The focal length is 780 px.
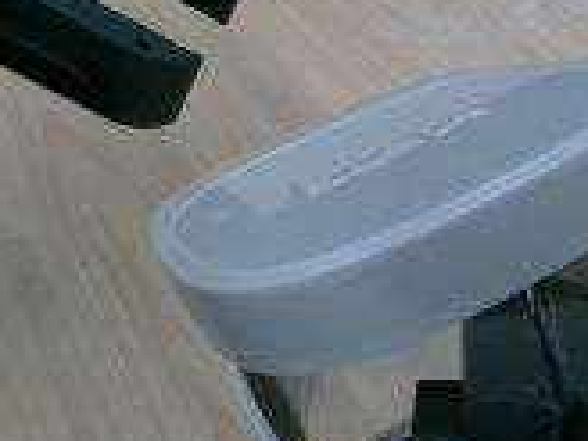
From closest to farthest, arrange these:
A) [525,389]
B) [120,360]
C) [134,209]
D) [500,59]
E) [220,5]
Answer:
[525,389] < [220,5] < [120,360] < [134,209] < [500,59]

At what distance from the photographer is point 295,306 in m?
0.092

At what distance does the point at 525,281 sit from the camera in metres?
0.092

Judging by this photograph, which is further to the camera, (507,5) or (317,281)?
(507,5)

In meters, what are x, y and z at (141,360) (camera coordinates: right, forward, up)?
(-0.048, 0.265, -0.046)

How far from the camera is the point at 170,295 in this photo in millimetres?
280

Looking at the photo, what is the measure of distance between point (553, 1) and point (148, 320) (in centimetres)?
22.8

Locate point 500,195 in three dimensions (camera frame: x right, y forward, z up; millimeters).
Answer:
(24, 90, 3)

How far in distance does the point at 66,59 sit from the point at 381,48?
0.664ft

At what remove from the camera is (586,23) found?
13.37 inches

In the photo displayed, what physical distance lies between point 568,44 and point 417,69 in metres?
0.067

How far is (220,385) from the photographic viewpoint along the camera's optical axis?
253mm

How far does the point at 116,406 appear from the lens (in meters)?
0.256

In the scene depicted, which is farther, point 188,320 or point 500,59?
point 500,59

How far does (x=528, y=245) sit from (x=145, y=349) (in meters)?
0.196

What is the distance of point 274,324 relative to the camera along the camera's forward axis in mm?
94

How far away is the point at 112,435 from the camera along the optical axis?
0.250 metres

